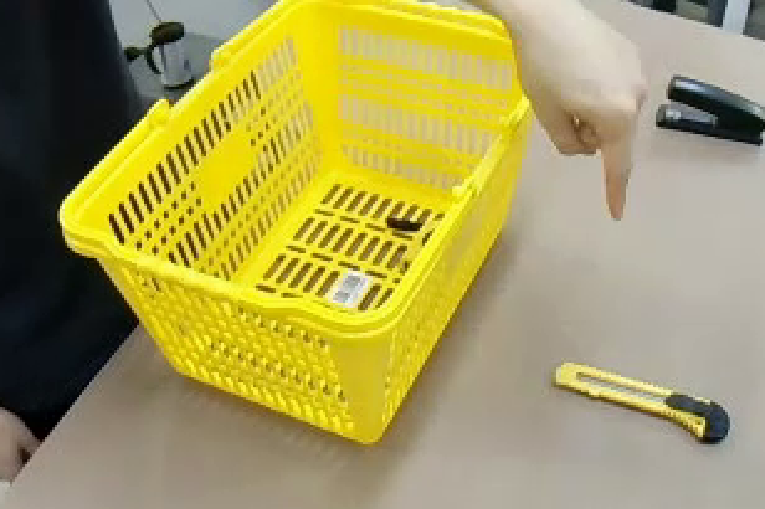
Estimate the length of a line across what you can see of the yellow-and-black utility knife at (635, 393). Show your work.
True span ≈ 14.2 cm
Edge pixels: (562, 365), (726, 429)
Apparent span = √((726 - 562)² + (429 - 365)²) = 176 px
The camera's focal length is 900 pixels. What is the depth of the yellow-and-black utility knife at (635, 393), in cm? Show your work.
Depth = focal length × true span / apparent span = 900 × 14.2 / 176 = 72.6 cm
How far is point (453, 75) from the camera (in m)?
0.744
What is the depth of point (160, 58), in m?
1.732
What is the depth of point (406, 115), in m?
0.792
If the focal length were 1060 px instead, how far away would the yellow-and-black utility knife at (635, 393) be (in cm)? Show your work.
Depth = focal length × true span / apparent span = 1060 × 14.2 / 176 = 85.5 cm
